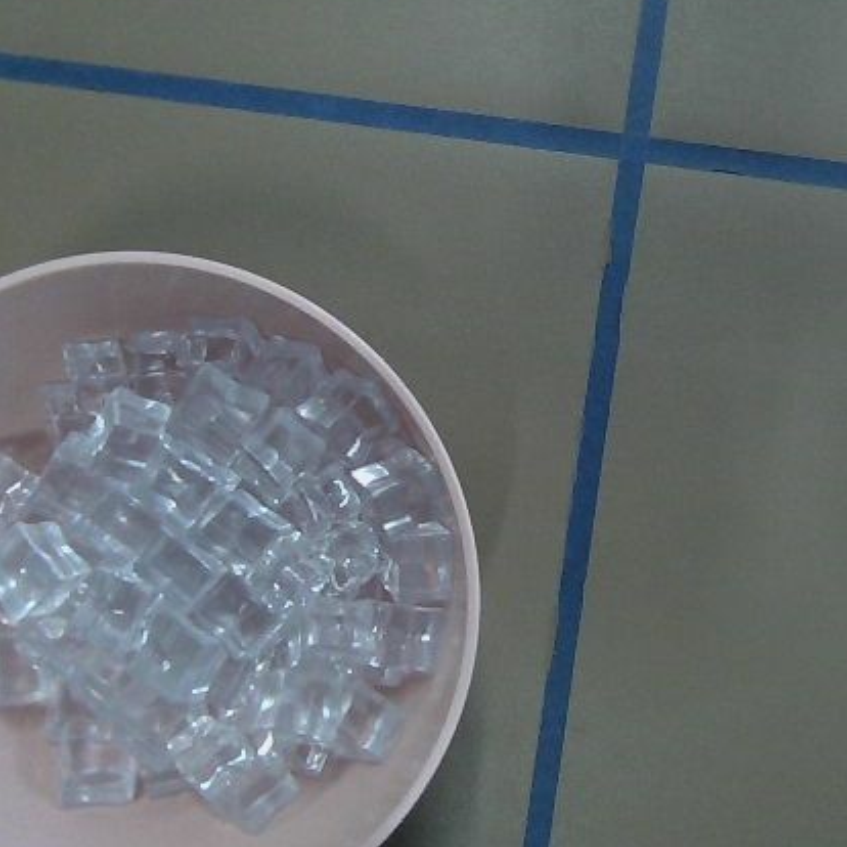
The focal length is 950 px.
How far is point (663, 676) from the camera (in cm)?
36.9
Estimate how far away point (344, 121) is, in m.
0.368
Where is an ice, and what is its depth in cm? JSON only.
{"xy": [5, 676], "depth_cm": 32.4}
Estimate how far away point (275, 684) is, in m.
0.317
